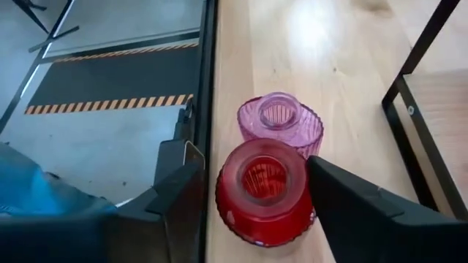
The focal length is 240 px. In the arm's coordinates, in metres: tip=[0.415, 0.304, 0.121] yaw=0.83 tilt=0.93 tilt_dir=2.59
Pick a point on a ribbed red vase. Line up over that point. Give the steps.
Ribbed red vase: pixel (265, 191)
Spot straight below the gripper: (255, 171)
Error right in the picture ≈ 0.005 m
Error up in the picture ≈ -0.013 m
Picture right, in the arm's axes = (cos(yaw), sin(yaw)) = (cos(0.83), sin(0.83)) = (0.675, 0.738)
Picture up, in the arm's axes = (-sin(yaw), cos(yaw)) = (-0.738, 0.675)
Move = error right * picture right + error up * picture up = 0.005 * (0.675, 0.738) + (-0.013) * (-0.738, 0.675) = (0.013, -0.005) m
Goal = tip + move = (0.415, 0.304) + (0.013, -0.005) = (0.428, 0.299) m
Distance to move = sqrt(0.013^2 + (-0.005)^2) = 0.014 m
Lined up to begin with (within 0.02 m)? 0.014 < 0.02, so yes
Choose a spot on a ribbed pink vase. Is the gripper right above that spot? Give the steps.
Ribbed pink vase: pixel (279, 118)
Spot straight below the gripper: (255, 171)
Error right in the picture ≈ 0.014 m
Error up in the picture ≈ 0.055 m
Picture right, in the arm's axes = (cos(yaw), sin(yaw)) = (cos(0.83), sin(0.83)) = (0.675, 0.738)
Picture up, in the arm's axes = (-sin(yaw), cos(yaw)) = (-0.738, 0.675)
Move = error right * picture right + error up * picture up = 0.014 * (0.675, 0.738) + 0.055 * (-0.738, 0.675) = (-0.031, 0.047) m
Goal = tip + move = (0.415, 0.304) + (-0.031, 0.047) = (0.384, 0.351) m
Distance to move = sqrt((-0.031)^2 + 0.047^2) = 0.056 m
Lined up (within 0.02 m)? 0.056 >= 0.02, so no
